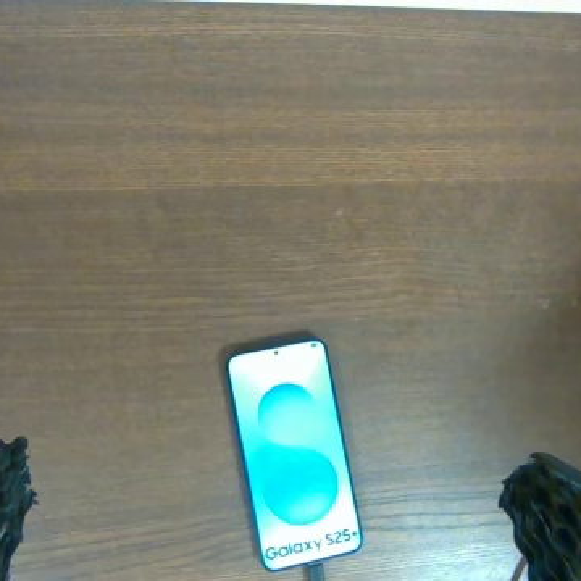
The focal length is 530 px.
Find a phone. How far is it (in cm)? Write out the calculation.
Location: (280, 373)
Edges: (244, 463), (344, 444)
Span in pixels = √((344 − 244)² + (463 − 444)²) = 102 px
Actual span ≈ 7.4 cm
Depth = focal length × actual span / span in pixels = 530 × 7.4 / 102 = 38.5 cm
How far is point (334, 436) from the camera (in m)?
0.385
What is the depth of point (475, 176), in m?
0.429
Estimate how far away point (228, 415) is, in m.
0.385
